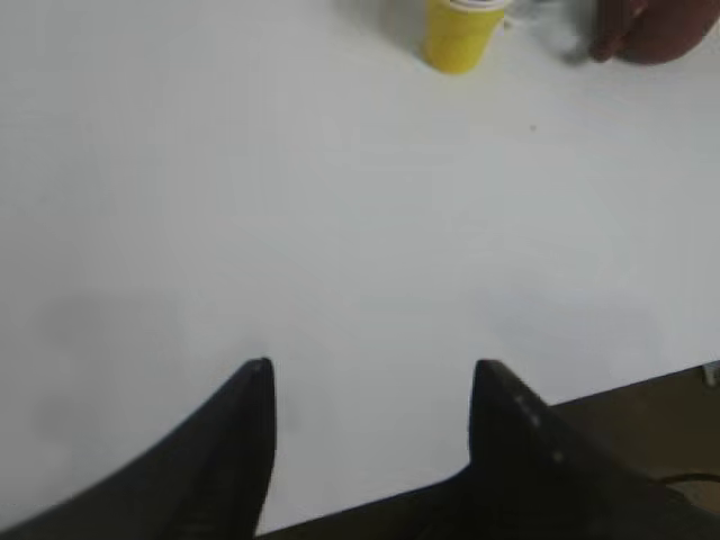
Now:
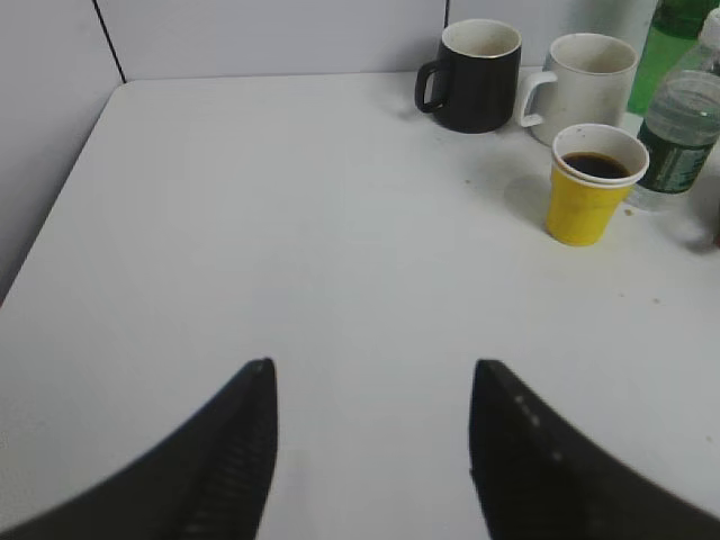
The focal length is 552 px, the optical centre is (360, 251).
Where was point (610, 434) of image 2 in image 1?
[495, 268]
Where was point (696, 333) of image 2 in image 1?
[570, 153]
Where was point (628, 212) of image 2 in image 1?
[505, 24]
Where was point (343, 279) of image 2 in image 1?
[218, 150]
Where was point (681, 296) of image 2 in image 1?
[556, 116]
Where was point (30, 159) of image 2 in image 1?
out of view
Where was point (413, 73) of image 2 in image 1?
out of view
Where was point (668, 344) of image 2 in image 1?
[545, 169]
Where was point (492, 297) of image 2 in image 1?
[378, 147]
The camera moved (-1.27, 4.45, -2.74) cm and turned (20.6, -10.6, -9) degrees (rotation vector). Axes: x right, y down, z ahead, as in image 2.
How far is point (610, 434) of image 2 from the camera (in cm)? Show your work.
Same point in image 1: (495, 268)
Lens distortion: small
Without the rotation = (495, 268) rotated by (-20.6, 10.6, 9) degrees = (606, 521)
Parallax in y = 521 - 434 = 87 px
Pixels from centre = 521 - 251 = 270 px
Depth = (focal length * move down - pixels from centre * move ahead) / parallax = (552 * 4.45 - 270 * (-2.74)) / 87 = (2456.4 - (-739.8)) / 87 = 3196.2 / 87 = 36.7 cm
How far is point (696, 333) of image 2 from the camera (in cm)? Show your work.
Same point in image 1: (570, 153)
Lens distortion: small
Without the rotation = (570, 153) rotated by (-20.6, 10.6, 9) degrees = (700, 401)
Parallax in y = 401 - 333 = 68 px
Pixels from centre = 401 - 251 = 150 px
Depth = (focal length * move down - pixels from centre * move ahead) / parallax = (552 * 4.45 - 150 * (-2.74)) / 68 = (2456.4 - (-411)) / 68 = 2867.4 / 68 = 42.2 cm
